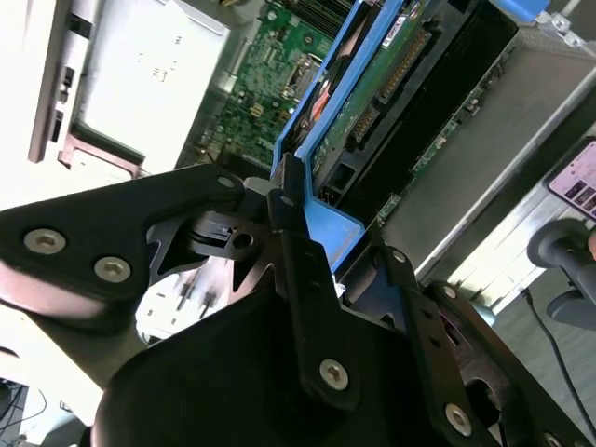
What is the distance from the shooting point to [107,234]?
0.237ft

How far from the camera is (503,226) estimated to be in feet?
1.677

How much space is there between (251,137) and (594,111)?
316 millimetres

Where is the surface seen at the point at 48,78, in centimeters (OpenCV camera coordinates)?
(-17.0, -9.8, 25.0)

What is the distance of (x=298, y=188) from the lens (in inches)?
5.17

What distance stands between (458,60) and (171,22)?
20.4cm

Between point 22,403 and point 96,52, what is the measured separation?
227.5 cm

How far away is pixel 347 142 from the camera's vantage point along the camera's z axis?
0.430 ft

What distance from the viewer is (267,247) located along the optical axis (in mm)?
97

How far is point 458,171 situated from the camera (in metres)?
0.381

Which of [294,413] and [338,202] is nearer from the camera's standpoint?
[294,413]

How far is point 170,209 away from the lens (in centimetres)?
8.8

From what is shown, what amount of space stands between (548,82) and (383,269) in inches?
11.83

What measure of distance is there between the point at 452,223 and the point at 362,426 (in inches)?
11.47

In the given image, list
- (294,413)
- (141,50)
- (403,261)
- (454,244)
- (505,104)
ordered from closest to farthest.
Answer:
(294,413) → (403,261) → (141,50) → (454,244) → (505,104)

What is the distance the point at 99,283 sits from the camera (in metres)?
0.063

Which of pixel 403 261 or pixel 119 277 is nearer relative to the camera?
pixel 119 277

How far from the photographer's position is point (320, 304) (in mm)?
78

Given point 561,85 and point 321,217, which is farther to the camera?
point 561,85

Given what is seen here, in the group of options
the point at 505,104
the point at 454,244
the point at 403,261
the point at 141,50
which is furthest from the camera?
the point at 505,104

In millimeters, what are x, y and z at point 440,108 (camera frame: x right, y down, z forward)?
(48, -38, 123)

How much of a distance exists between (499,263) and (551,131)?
31.9cm

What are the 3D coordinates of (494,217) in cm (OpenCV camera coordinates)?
(16.4, -0.3, 30.3)
